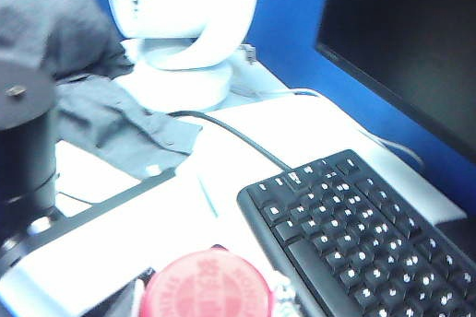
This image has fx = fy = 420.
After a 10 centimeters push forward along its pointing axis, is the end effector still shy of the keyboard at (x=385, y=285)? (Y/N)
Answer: Y
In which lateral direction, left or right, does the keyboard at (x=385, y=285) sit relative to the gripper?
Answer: Right
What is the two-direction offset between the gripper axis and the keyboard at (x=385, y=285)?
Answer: 11.4 centimeters to the right and 19.2 centimeters down
